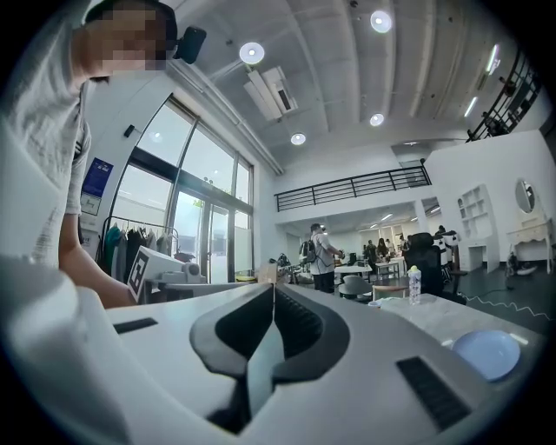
Of the spot at (248, 224) and the spot at (225, 215), which lies nearer to the camera?
A) the spot at (225, 215)
B) the spot at (248, 224)
A

What's the as-the-crow-flies distance from the spot at (245, 239) to the spot at (164, 223)?
A) 1.49 m
B) 2.36 m
B

Now find how far the spot at (248, 224) is from the spot at (273, 190).
A) 9.63 m
B) 21.01 m
C) 2.02 m
D) 4.41 m
C

How far back from the lens is the spot at (164, 223)?
A) 1.91 m
B) 1.24 m
A

Seen from the camera, which is farther off, the spot at (245, 239) or the spot at (273, 190)?
A) the spot at (245, 239)
B) the spot at (273, 190)
B

